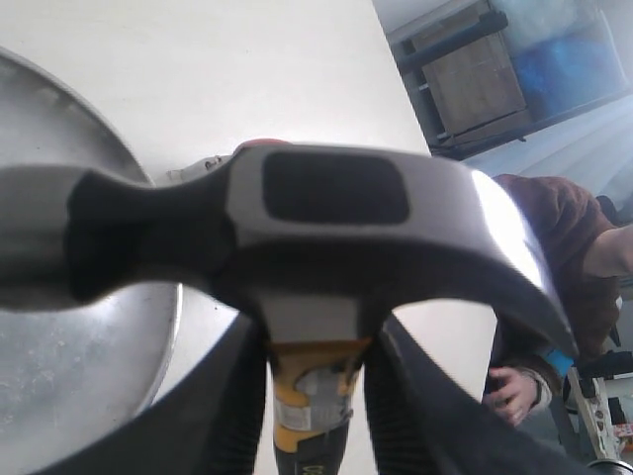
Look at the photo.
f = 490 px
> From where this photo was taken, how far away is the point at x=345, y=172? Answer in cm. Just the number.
6
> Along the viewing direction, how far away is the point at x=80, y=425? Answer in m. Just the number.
0.22
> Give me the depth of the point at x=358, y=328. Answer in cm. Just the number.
8
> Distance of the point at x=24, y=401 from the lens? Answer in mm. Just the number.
207
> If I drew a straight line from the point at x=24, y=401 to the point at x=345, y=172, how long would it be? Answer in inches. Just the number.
8
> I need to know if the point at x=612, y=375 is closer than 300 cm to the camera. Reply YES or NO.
YES
